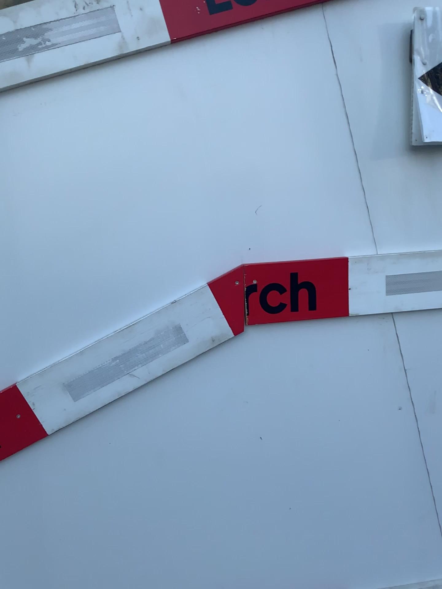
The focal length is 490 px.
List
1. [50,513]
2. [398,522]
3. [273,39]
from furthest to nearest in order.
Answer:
[398,522] > [50,513] > [273,39]

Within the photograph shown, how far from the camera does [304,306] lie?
46.6 inches

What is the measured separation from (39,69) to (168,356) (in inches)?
27.1

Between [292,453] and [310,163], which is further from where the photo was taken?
[292,453]

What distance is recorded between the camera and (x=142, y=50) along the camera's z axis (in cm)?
106

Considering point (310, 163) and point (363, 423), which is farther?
point (363, 423)

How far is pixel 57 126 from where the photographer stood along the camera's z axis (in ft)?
3.52

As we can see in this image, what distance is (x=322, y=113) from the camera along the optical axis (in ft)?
3.74

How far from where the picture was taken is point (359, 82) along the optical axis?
1138 mm

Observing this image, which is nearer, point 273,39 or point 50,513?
point 273,39

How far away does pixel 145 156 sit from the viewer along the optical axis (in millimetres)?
1104

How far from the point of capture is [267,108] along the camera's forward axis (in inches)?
44.1

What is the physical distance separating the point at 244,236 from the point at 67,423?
612 mm

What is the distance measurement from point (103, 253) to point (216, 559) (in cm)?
85

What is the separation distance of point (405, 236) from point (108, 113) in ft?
2.51

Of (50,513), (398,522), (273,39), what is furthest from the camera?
(398,522)

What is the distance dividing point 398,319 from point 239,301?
0.42 meters

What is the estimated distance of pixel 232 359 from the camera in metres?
1.20

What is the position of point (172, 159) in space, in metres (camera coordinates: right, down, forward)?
(-0.11, -0.29, 1.11)

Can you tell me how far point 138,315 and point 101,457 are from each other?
37 cm

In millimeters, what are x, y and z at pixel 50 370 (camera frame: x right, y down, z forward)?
(-394, 192, 1139)

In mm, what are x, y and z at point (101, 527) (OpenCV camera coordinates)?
(-301, 606, 1240)

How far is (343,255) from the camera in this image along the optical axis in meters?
1.20
